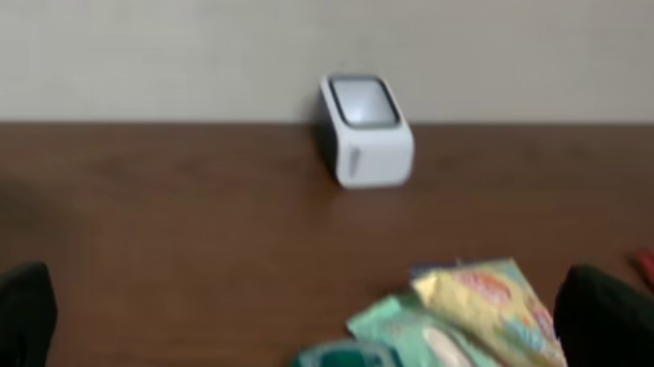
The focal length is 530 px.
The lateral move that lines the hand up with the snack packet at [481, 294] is 12 centimetres right.
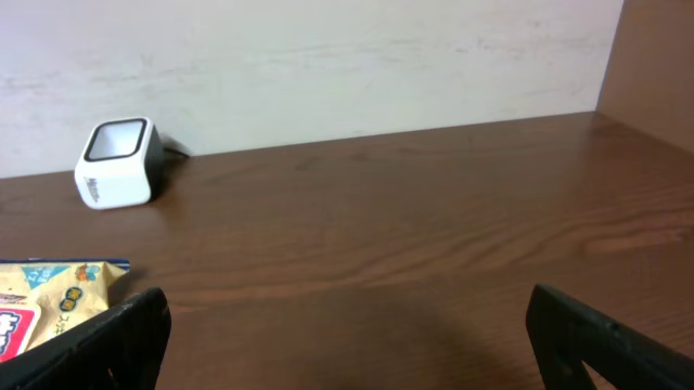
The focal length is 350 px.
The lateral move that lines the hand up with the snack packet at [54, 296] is 23 centimetres left.
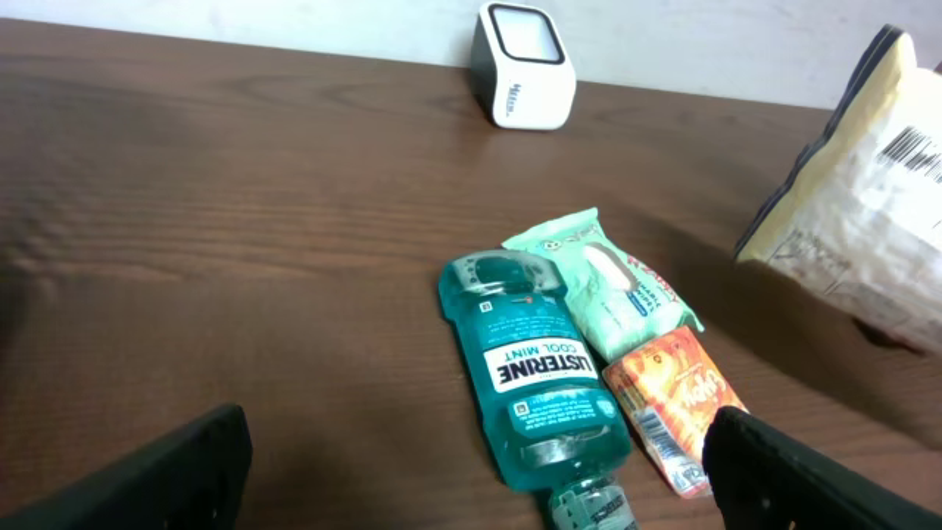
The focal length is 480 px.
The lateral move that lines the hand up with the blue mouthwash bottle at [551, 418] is 3 centimetres right.
